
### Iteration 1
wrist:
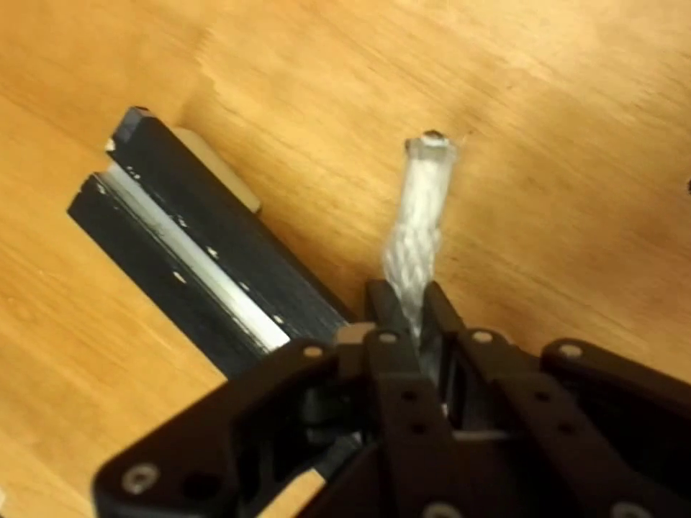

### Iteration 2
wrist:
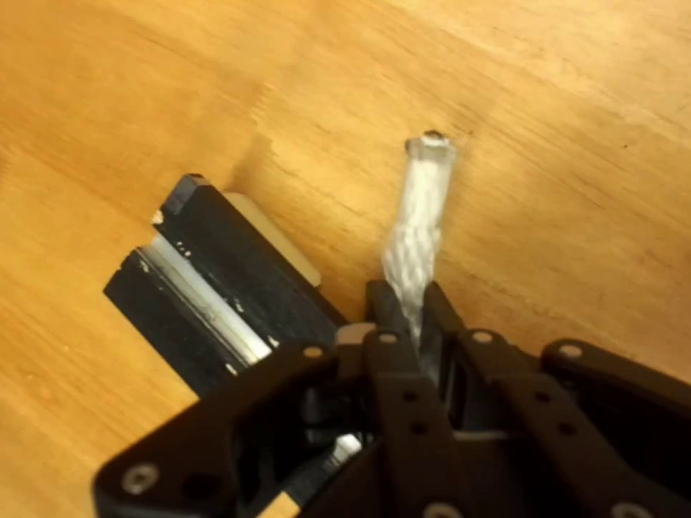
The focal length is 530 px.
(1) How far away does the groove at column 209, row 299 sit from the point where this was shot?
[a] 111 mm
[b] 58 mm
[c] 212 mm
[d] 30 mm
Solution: c
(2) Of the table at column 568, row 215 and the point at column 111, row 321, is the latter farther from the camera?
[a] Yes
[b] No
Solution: a
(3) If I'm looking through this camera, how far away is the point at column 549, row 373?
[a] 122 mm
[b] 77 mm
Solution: a
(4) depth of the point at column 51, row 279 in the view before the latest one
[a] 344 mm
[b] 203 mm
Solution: a
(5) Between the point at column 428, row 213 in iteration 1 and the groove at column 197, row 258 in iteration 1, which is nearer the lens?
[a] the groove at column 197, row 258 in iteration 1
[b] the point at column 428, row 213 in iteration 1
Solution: b
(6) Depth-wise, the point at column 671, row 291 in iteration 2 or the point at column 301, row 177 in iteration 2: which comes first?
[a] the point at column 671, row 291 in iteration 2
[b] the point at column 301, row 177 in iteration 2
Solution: a
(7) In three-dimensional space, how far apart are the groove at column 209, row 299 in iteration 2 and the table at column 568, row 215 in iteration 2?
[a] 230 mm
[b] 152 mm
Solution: b
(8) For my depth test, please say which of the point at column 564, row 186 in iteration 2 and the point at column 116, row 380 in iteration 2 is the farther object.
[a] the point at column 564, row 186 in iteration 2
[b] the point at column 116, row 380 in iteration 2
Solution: b
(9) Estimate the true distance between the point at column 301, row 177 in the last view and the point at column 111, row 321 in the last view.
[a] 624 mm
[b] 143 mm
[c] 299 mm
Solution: b
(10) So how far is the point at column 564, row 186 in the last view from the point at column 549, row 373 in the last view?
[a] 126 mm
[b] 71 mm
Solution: a
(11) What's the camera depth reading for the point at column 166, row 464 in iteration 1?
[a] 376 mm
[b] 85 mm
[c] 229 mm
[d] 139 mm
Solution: b
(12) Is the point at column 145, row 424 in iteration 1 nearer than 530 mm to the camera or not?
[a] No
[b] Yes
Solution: b
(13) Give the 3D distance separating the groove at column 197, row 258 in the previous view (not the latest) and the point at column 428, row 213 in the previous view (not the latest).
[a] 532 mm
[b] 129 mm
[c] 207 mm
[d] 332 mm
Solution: b
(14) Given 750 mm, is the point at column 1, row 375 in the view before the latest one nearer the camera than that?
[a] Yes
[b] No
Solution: a
